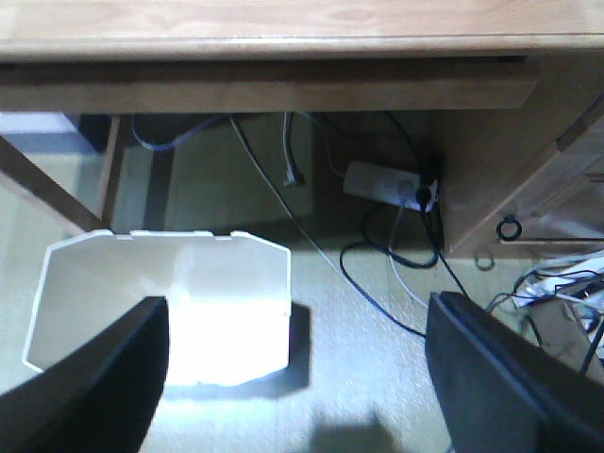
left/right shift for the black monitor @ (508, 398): 3.4 cm to the right
